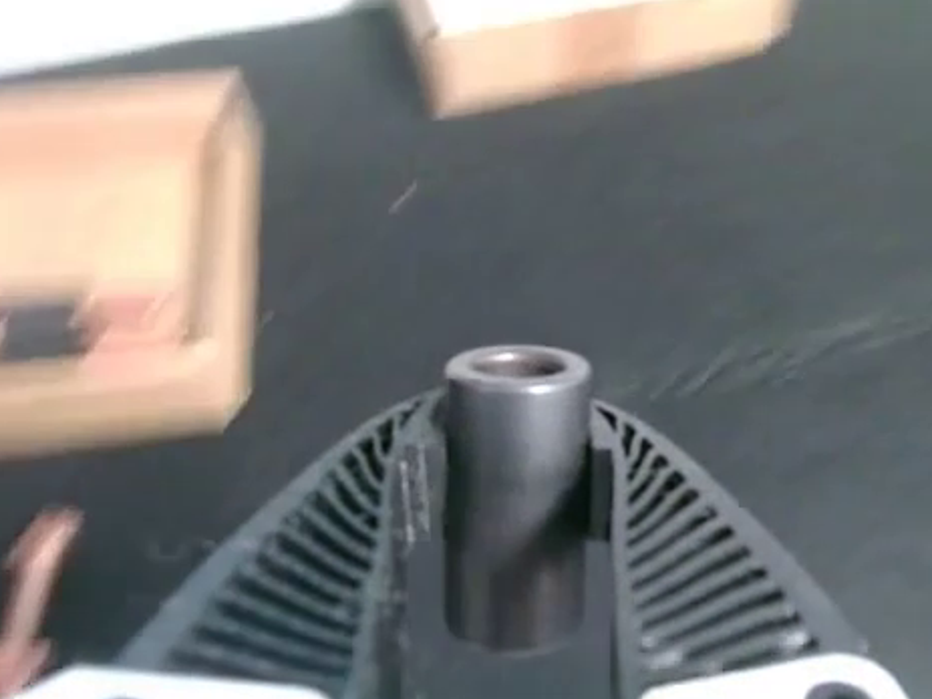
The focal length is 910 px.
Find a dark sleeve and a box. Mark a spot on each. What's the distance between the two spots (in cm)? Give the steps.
Dark sleeve: at (512, 494), depth ~ 12.0 cm
Box: at (83, 182), depth ~ 42.4 cm
Offset across the image ~ 21.7 cm
Depth offset = 42.4 - 12.0 = 30.4 cm
Straight-line distance = sqrt(offset across the image**2 + depth offset**2) = sqrt(21.7**2 + 30.4**2) = 37.4 cm
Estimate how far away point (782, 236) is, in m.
0.407
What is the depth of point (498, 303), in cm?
38.8
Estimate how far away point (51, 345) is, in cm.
36.0
